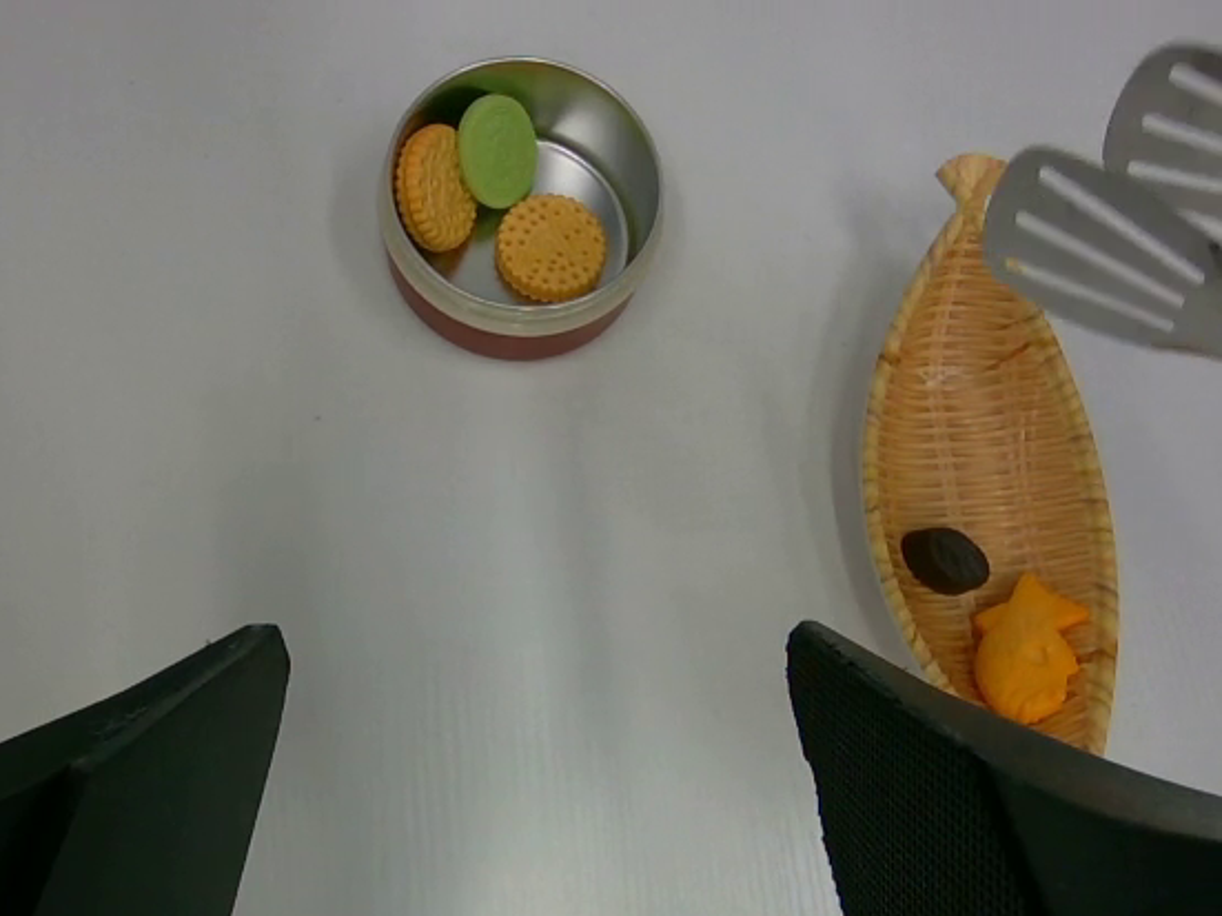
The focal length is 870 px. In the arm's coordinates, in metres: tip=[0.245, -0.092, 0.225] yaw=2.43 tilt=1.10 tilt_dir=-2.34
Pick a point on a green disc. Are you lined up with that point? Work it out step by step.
Green disc: at (495, 131)
Going straight down, the gripper lands at: (478, 694)
Gap right in the picture ≈ 0.003 m
Gap up in the picture ≈ 0.227 m
Picture right, in the arm's axes = (cos(yaw), sin(yaw)) = (cos(2.43), sin(2.43)) = (-0.757, 0.653)
Picture up, in the arm's axes = (-sin(yaw), cos(yaw)) = (-0.653, -0.757)
Move = gap right · picture right + gap up · picture up = 0.003 · (-0.757, 0.653) + 0.227 · (-0.653, -0.757) = (-0.151, -0.170) m
Target = tip + move = (0.245, -0.092) + (-0.151, -0.170) = (0.094, -0.262) m
Length of the move = √((-0.151)² + (-0.170)²) = 0.227 m
Lined up (within 0.02 m)? 0.227 ≥ 0.02, so no
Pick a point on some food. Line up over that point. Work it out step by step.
Food: at (548, 233)
Going straight down, the gripper lands at: (478, 694)
Gap right in the picture ≈ 0.027 m
Gap up in the picture ≈ 0.192 m
Picture right, in the arm's axes = (cos(yaw), sin(yaw)) = (cos(2.43), sin(2.43)) = (-0.757, 0.653)
Picture up, in the arm's axes = (-sin(yaw), cos(yaw)) = (-0.653, -0.757)
Move = gap right · picture right + gap up · picture up = 0.027 · (-0.757, 0.653) + 0.192 · (-0.653, -0.757) = (-0.146, -0.128) m
Target = tip + move = (0.245, -0.092) + (-0.146, -0.128) = (0.099, -0.220) m
Length of the move = √((-0.146)² + (-0.128)²) = 0.194 m
Lined up to begin with (within 0.02 m)? 0.194 ≥ 0.02, so no
